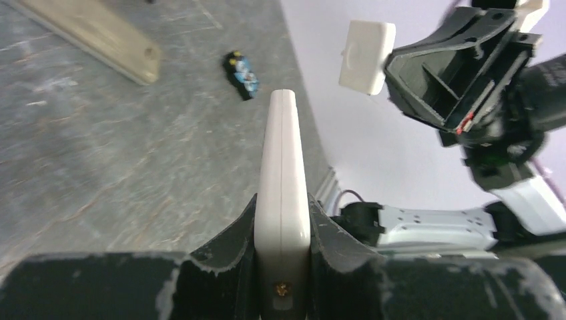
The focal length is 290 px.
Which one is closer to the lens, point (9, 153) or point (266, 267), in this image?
point (266, 267)
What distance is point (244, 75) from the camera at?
45.7 centimeters
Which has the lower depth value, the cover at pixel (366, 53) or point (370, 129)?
the cover at pixel (366, 53)
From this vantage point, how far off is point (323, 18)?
75.4 centimeters
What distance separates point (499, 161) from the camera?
31.4 centimeters
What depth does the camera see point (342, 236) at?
8.7 centimeters
